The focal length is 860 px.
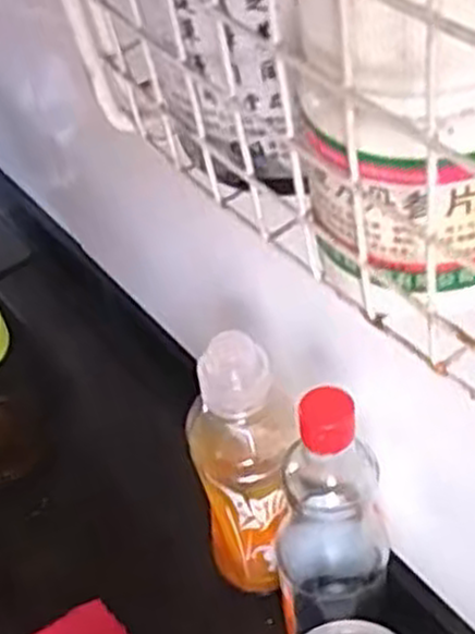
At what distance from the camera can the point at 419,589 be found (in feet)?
1.73

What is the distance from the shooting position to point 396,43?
3.80 inches

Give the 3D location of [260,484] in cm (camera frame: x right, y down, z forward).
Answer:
(1.4, 10.2, 50.9)

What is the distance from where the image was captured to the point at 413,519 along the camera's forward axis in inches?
20.27

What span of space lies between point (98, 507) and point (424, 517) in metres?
0.41

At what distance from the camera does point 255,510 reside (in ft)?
1.72

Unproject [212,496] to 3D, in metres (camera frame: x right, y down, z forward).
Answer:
(-0.017, 0.126, 0.586)

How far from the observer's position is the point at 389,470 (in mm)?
514

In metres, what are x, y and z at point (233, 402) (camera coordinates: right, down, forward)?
(-0.002, 0.049, 0.476)

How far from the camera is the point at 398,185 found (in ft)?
0.35

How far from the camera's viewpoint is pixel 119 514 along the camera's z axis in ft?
2.69

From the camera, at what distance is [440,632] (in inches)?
20.52

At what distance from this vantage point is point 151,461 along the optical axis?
2.730 feet

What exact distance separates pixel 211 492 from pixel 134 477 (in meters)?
0.26

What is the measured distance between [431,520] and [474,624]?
69mm
